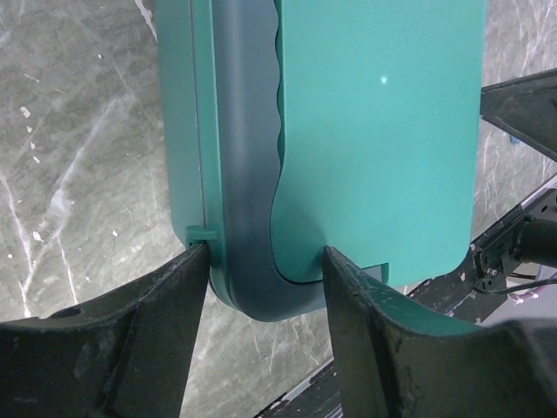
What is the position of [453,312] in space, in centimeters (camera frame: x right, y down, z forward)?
(23.4, 13.4, 44.8)

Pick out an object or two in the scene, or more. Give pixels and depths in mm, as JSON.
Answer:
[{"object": "medicine kit", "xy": [374, 131], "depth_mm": 155}]

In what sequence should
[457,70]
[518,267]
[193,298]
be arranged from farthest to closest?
[518,267] → [457,70] → [193,298]

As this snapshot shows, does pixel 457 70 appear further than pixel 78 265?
No

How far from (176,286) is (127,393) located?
36 mm

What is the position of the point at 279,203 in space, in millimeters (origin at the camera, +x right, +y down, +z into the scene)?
(1, -3, 139)

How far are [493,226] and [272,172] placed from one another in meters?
0.447

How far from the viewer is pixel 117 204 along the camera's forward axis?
0.251 m

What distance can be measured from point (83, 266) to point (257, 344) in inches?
6.62

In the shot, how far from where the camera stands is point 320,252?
0.151 meters

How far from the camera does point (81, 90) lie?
0.231 metres

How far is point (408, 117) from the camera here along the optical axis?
163 millimetres

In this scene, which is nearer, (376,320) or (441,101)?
(376,320)

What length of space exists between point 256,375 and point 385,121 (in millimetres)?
273

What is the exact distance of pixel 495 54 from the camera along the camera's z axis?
0.419 metres

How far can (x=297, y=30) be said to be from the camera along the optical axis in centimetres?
13.0

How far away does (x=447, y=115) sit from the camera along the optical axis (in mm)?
174

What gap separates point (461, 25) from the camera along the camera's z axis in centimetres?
16.9
